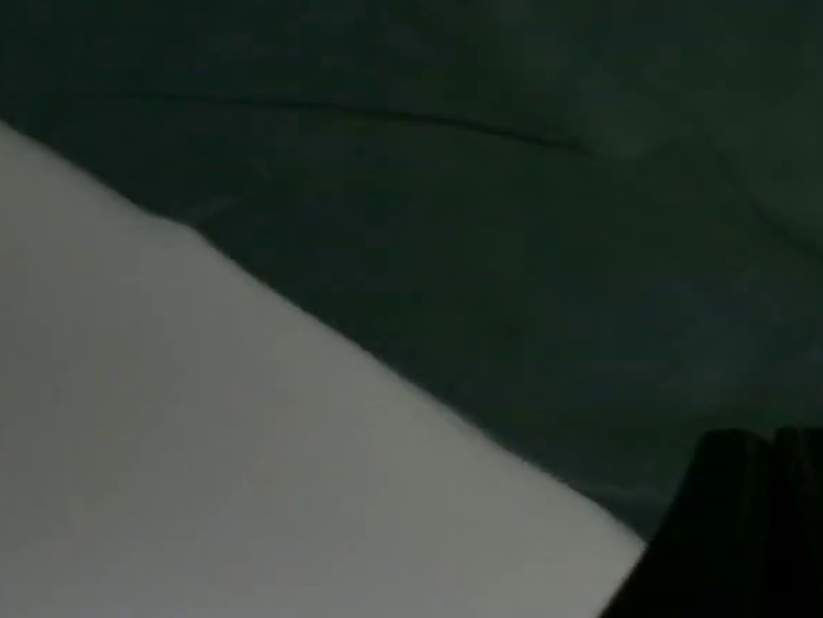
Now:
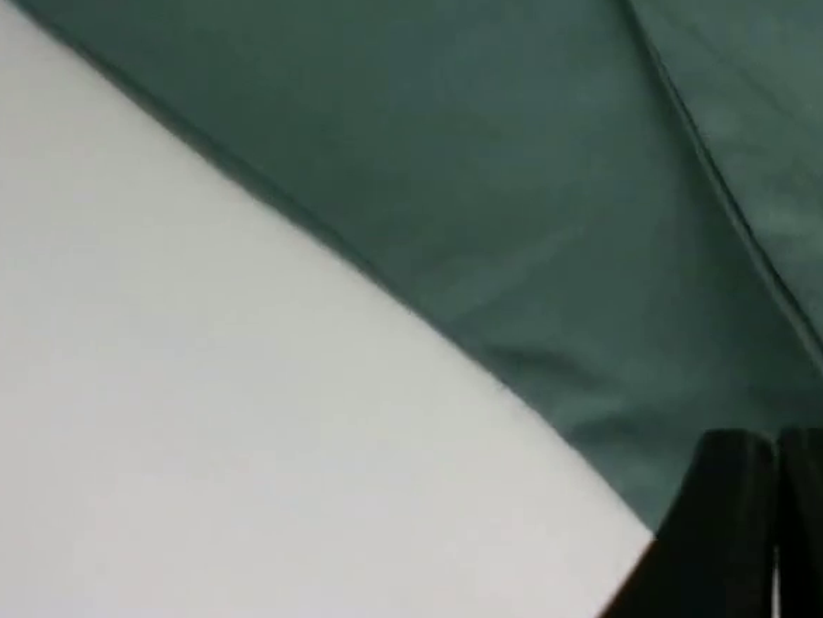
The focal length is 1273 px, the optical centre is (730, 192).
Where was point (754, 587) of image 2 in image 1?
on the gripper
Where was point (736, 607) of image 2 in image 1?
on the gripper
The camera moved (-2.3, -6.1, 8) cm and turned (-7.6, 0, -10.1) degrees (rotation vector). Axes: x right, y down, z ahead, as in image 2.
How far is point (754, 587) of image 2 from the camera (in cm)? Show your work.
Same point in image 1: it moves with the camera, so can't triangulate
Estimated depth ≈ 8.7 cm
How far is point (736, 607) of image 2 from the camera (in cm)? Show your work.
Same point in image 1: it moves with the camera, so can't triangulate
Estimated depth ≈ 8.4 cm
